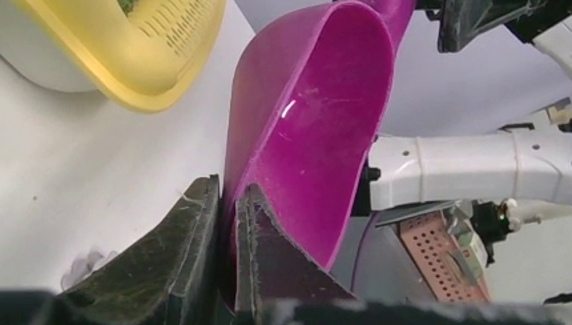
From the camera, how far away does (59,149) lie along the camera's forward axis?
0.441 metres

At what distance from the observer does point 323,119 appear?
0.211 meters

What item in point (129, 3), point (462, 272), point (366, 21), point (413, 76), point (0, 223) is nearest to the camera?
point (366, 21)

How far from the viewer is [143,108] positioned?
418 millimetres

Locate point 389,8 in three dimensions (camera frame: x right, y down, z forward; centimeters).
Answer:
(4.4, -6.6, 24.7)

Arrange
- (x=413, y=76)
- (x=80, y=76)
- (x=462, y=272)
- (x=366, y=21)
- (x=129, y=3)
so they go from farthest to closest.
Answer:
(x=462, y=272), (x=413, y=76), (x=129, y=3), (x=80, y=76), (x=366, y=21)

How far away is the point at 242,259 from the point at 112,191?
0.409 metres

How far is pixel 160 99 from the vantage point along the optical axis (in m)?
0.436

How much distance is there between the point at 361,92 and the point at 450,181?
374 mm

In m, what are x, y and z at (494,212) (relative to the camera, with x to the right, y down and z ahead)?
(0.525, 0.123, 1.505)

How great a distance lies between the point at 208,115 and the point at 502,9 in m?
0.415

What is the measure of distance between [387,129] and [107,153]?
1.784 ft

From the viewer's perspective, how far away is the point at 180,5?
49.3cm

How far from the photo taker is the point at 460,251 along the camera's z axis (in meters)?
1.039

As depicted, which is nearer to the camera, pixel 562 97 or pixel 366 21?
pixel 366 21

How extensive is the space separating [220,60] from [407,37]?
0.281 metres

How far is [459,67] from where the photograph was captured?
33.05 inches

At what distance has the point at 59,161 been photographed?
1.438 feet

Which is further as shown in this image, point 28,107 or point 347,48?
point 28,107

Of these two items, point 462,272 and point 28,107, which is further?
point 462,272

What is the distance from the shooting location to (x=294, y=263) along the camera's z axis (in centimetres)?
9.2

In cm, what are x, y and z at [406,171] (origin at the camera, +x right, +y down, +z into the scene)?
(11.3, 0.7, 55.7)

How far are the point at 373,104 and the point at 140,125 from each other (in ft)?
1.212
